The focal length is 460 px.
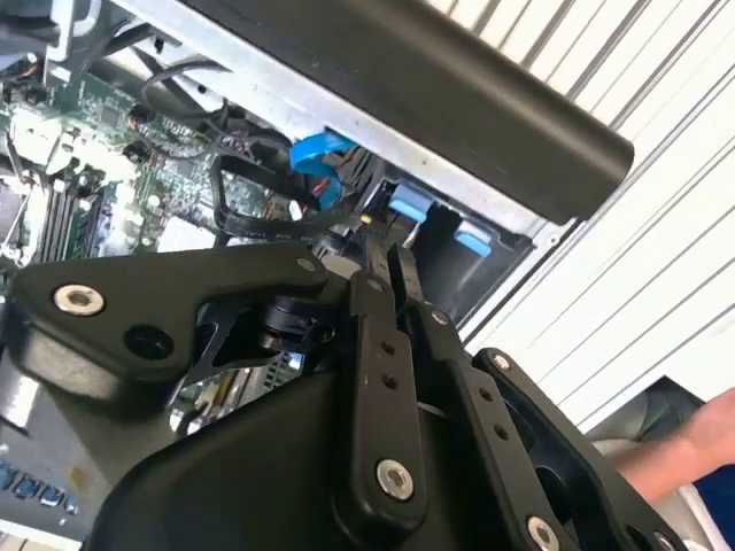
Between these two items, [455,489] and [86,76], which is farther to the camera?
[86,76]

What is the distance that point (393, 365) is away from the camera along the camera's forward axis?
9.0 cm

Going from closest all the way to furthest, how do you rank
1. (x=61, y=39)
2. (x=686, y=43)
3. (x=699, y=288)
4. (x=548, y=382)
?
1. (x=61, y=39)
2. (x=686, y=43)
3. (x=699, y=288)
4. (x=548, y=382)

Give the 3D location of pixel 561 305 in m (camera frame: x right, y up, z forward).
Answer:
(0.172, -0.028, 0.400)

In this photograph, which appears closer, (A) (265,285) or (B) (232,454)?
(B) (232,454)

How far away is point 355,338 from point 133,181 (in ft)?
1.044

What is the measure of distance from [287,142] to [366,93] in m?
0.177

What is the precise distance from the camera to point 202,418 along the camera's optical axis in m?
0.434

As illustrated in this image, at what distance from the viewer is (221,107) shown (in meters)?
0.318

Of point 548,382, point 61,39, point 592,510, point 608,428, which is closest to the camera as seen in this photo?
point 592,510

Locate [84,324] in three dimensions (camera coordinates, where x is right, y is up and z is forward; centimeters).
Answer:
(-4.1, -0.7, 6.5)

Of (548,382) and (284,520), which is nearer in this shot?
(284,520)

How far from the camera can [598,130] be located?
0.162 metres

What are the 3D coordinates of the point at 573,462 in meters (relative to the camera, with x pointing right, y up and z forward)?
(0.043, -0.039, 0.093)

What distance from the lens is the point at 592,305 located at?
1.300ft

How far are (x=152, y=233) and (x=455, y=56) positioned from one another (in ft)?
0.991

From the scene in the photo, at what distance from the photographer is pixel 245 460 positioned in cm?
6.5

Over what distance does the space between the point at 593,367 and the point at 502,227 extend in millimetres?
313

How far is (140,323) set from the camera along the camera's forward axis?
7.1 centimetres

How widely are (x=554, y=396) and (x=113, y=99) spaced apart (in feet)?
1.541

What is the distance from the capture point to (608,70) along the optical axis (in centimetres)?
29.0

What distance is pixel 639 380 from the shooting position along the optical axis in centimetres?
44.6
